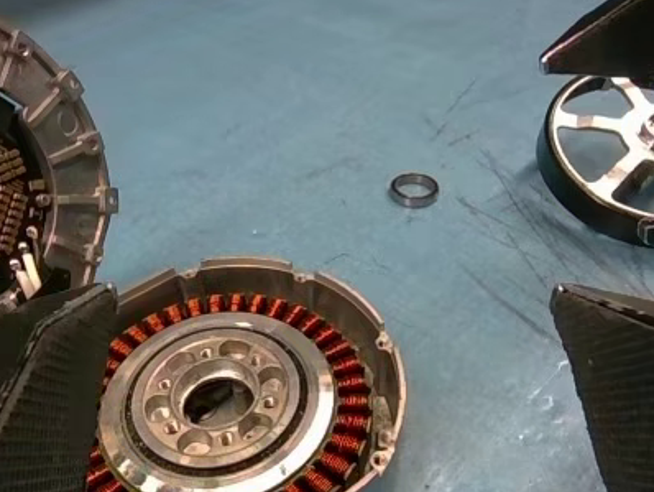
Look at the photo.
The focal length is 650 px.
Depth-wise, of pixel (400, 371) and the spoked rotor at (643, 157), the nearer is pixel (400, 371).
The distance from the camera to pixel (388, 400) is 17.1cm.
The direct distance between pixel (388, 400) and the spoked rotor at (643, 157) works out to 14.7cm.
The camera's distance to pixel (20, 153) comes out to 16.6cm.
The camera is separated from pixel (247, 25) by 42.2cm.
The nearer to the camera, of pixel (562, 194) and pixel (557, 415), is pixel (557, 415).
